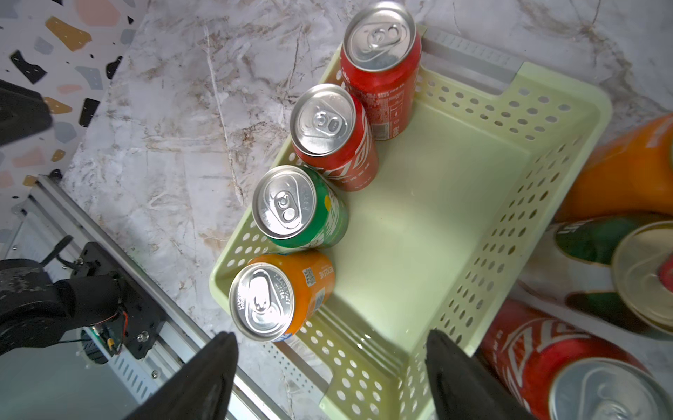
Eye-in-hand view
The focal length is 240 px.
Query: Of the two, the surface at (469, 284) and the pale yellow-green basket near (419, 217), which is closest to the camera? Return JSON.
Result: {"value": "surface at (469, 284)"}
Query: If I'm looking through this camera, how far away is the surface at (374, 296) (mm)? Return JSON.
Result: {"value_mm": 264}
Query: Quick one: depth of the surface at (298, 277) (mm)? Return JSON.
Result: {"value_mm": 180}
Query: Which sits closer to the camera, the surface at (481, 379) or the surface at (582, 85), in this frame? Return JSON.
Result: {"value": "surface at (481, 379)"}
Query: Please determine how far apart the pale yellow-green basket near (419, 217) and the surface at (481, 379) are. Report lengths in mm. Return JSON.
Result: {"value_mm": 204}
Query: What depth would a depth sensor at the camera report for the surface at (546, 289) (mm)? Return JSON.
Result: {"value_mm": 178}
